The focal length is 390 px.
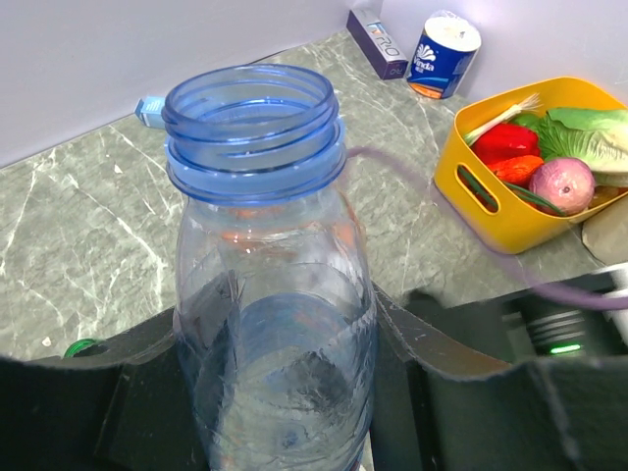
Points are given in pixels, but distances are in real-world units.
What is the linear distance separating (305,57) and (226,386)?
776 mm

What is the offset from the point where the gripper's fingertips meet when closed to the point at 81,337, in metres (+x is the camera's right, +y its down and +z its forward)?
(-0.254, 0.094, 0.279)

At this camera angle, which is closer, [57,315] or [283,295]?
[283,295]

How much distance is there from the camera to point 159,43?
57.7 centimetres

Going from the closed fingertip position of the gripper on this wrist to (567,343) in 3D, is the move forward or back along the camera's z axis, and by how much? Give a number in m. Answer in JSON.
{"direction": "forward", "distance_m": 0.081}

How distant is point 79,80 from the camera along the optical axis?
0.536 m

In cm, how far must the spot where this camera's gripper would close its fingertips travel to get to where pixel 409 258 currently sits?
40.9

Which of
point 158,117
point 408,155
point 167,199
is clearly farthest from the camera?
point 408,155

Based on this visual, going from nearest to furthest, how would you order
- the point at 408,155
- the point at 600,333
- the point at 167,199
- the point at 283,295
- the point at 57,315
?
the point at 283,295 < the point at 600,333 < the point at 57,315 < the point at 167,199 < the point at 408,155

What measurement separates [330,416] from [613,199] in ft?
1.969

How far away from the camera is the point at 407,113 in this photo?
0.698m

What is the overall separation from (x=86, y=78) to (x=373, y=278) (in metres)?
0.490

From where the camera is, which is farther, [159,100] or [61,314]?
[159,100]

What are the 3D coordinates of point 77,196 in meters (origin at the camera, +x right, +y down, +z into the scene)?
(-0.324, -0.057, 0.523)

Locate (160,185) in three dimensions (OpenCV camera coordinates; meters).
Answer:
(-0.218, -0.074, 0.548)

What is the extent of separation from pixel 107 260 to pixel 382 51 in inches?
23.62

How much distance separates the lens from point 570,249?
577mm

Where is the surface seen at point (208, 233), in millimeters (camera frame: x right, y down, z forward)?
(-19, -1, 71)

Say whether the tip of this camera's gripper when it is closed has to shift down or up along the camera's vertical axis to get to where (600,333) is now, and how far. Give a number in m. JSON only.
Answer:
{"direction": "down", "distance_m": 0.038}

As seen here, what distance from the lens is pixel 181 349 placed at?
8.3 centimetres

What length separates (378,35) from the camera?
753mm

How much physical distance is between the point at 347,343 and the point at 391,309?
0.026 m

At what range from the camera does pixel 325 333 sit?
0.267 ft

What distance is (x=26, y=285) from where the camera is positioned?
45.1cm

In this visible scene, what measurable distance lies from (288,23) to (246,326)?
30.22 inches

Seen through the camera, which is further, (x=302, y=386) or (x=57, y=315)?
(x=57, y=315)

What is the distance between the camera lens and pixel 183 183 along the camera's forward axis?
0.213 feet
